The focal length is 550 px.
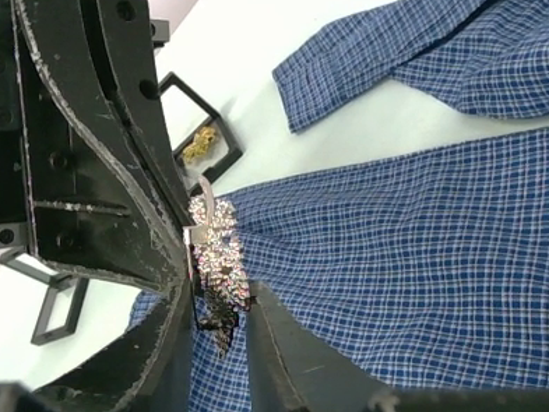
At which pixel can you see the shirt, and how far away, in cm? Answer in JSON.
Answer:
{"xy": [496, 239], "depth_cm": 28.7}

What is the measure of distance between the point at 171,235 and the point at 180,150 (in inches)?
16.13

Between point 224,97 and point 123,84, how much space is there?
394 millimetres

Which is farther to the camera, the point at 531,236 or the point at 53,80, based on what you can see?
the point at 531,236

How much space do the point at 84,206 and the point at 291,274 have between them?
0.685 feet

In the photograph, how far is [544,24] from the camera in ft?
1.005

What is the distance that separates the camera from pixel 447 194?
1.056 ft

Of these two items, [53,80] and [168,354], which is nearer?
[168,354]

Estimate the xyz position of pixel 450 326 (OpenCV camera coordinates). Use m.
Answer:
(0.088, 0.061, 0.280)

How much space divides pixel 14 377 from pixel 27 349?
0.104 ft

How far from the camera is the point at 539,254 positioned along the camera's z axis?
272 millimetres

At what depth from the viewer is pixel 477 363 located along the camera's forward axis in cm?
25.7

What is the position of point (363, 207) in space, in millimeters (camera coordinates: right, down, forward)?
(56, 1, 352)

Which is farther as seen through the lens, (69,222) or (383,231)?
(383,231)

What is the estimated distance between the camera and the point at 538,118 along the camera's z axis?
315mm

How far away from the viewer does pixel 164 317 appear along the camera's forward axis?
10.9cm

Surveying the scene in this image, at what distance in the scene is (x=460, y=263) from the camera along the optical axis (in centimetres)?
29.0

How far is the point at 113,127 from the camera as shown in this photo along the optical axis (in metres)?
0.178
